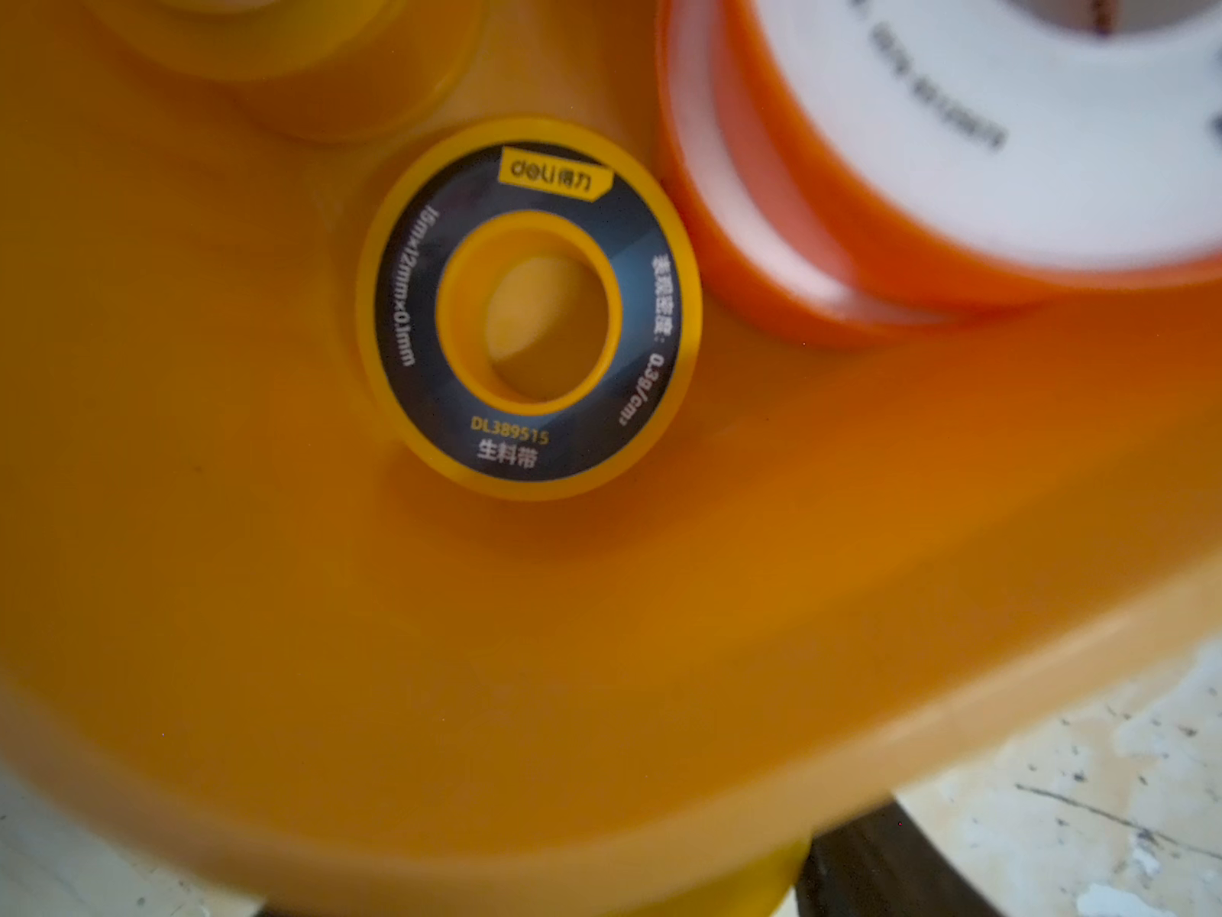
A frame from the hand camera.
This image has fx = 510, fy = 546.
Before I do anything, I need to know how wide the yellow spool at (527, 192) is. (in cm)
5.3 cm
